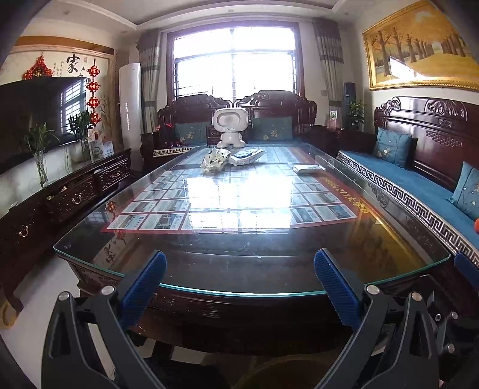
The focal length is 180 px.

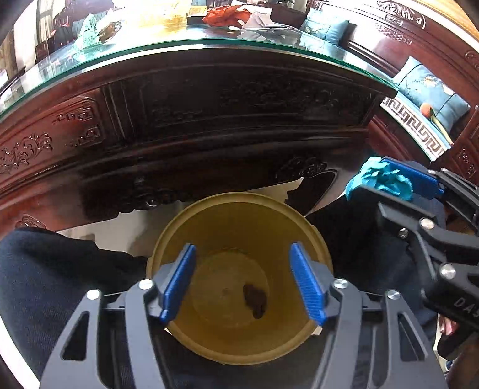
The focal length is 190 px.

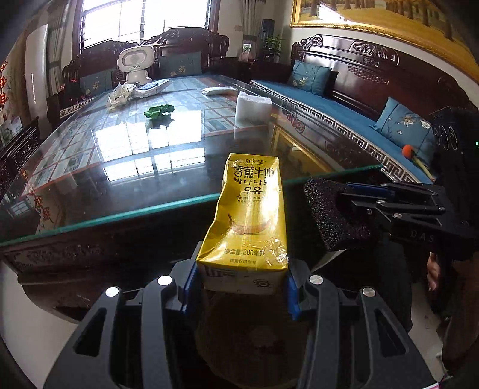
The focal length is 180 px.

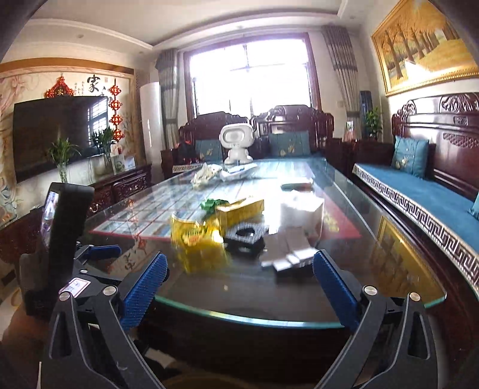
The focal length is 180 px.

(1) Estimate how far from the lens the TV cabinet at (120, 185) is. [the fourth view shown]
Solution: 59.4 in
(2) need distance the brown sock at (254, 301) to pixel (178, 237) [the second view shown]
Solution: 11.7 in
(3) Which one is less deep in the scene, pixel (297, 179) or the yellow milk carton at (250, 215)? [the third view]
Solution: the yellow milk carton at (250, 215)
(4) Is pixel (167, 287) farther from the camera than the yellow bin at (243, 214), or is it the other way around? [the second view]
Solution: the yellow bin at (243, 214)
